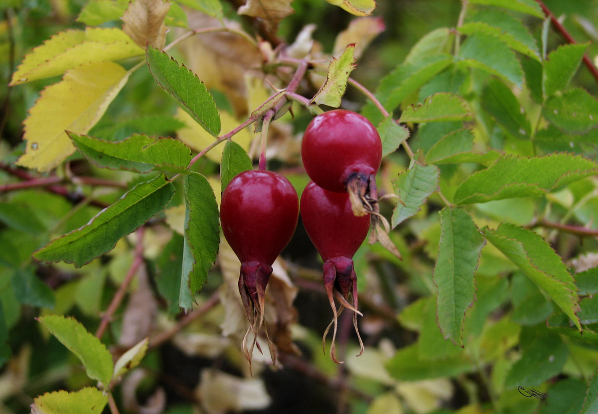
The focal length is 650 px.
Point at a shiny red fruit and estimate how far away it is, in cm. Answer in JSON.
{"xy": [258, 215], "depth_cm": 12.4}
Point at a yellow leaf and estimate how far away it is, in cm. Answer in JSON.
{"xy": [74, 53], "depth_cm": 15.3}
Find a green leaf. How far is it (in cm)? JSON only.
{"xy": [110, 225], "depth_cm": 12.8}
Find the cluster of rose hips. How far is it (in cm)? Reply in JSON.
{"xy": [320, 211], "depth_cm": 12.6}
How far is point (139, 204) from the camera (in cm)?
13.1
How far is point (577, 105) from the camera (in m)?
0.17
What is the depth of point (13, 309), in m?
0.20
